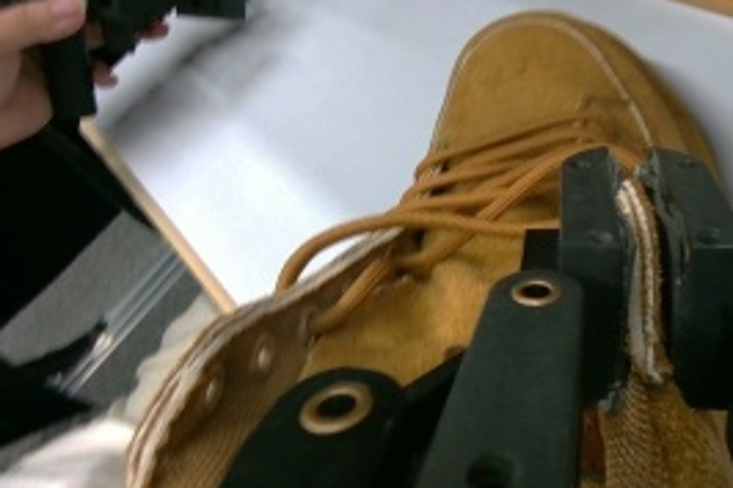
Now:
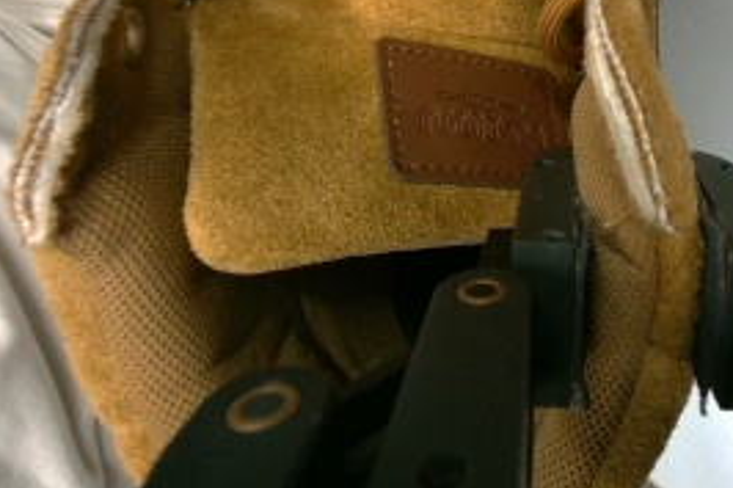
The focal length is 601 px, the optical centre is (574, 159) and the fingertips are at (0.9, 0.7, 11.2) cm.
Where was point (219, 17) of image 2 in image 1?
[332, 348]
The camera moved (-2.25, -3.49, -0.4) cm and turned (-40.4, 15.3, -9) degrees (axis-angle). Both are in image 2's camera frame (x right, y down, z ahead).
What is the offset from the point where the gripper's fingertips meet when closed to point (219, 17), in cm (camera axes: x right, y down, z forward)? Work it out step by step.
Same point in image 1: (332, 348)
Lens distortion: small
Without the rotation = (332, 348) rotated by (40.4, -15.3, 9) degrees = (92, -171)
Disparity in y = -171 - 17 = -188 px
Pixels from centre = -171 - 159 = -330 px
Depth = (focal length * move down - pixels from centre * move ahead) / disparity = (601 * (-3.49) - (-330) * (-0.4)) / (-188) = (-2097.49 - 132) / (-188) = -2229.49 / (-188) = 11.9 cm
Right of the camera = (x - centre x) * depth / focal length = (219 - 574) * 11.9 / 601 = -7.0 cm
Down from the camera = (y - centre y) * depth / focal length = (17 - 159) * 11.9 / 601 = -2.8 cm
From the fingertips = (right, down, depth) - fingertips = (-7.0, -2.8, 11.9) - (0.9, 0.7, 11.2) = (-7.9, -3.5, 0.7) cm
Is that point where the fingertips would close? no
